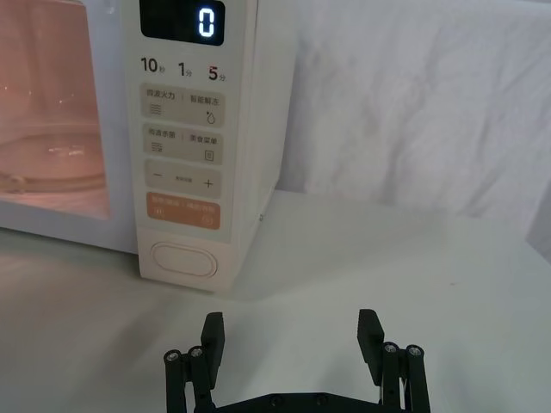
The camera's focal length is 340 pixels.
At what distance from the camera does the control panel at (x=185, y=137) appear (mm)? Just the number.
232
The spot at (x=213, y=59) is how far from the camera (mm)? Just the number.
208
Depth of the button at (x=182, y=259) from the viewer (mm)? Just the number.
279
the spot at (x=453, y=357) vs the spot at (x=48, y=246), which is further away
spot at (x=48, y=246)
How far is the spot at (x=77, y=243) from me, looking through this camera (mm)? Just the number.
344
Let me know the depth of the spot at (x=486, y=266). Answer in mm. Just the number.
403
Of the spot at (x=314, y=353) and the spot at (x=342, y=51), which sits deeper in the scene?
spot at (x=342, y=51)
